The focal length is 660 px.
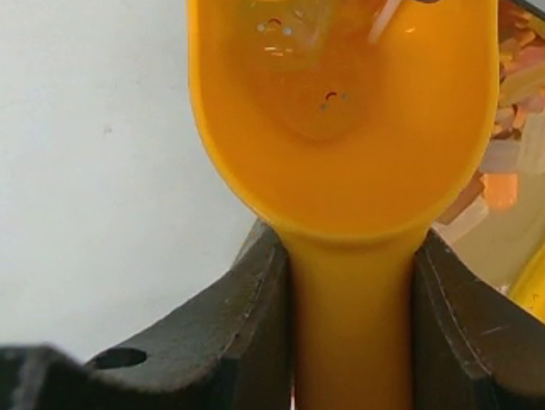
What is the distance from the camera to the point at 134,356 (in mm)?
78

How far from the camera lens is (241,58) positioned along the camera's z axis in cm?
12.3

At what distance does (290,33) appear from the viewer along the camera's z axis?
0.122 meters

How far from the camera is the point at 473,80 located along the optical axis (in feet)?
0.379

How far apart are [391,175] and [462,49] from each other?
0.027 metres

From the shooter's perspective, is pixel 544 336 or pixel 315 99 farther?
pixel 315 99

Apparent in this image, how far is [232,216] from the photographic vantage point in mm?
289

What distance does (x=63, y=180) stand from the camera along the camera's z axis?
27.3 cm

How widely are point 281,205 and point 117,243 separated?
18.3 cm

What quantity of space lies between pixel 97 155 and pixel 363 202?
176mm

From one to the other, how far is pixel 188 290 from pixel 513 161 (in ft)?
0.503

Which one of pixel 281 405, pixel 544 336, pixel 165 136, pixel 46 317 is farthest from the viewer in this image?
pixel 46 317

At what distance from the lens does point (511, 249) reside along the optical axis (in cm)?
30.9

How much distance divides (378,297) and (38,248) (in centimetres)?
20.2

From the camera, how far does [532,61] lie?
236mm

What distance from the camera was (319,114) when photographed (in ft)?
0.405

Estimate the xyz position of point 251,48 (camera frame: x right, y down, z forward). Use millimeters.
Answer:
(-4, -30, 123)

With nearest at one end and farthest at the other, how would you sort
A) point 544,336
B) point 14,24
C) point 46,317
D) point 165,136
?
point 544,336, point 14,24, point 165,136, point 46,317

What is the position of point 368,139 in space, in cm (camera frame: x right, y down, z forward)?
(1.8, -1.2, 12.2)

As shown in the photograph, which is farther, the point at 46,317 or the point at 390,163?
the point at 46,317

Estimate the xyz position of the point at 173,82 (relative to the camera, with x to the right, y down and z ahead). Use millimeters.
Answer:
(-38, -48, 260)

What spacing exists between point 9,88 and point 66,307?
9.8 cm

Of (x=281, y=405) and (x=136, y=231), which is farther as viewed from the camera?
(x=136, y=231)
